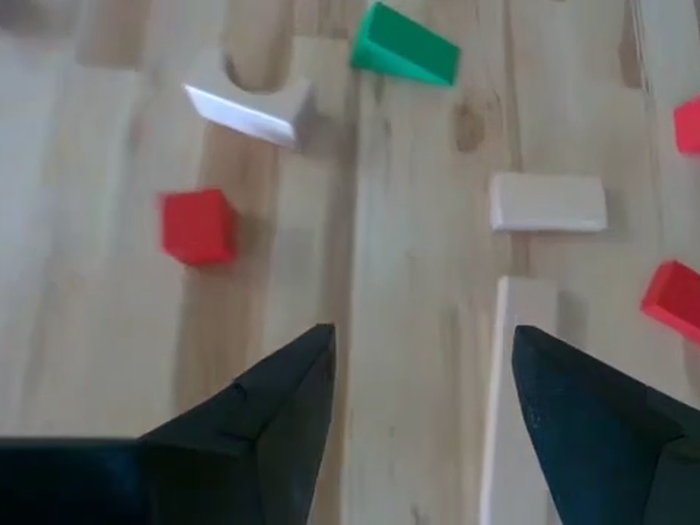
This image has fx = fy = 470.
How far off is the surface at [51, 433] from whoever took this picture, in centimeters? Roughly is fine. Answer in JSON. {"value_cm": 24}
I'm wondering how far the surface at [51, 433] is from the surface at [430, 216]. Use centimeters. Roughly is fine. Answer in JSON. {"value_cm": 22}
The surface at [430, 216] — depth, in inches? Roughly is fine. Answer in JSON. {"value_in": 10}
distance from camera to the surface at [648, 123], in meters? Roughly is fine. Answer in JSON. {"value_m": 0.28}
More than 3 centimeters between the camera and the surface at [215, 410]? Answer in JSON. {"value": true}
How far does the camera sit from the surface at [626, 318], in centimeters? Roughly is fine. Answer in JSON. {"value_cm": 25}
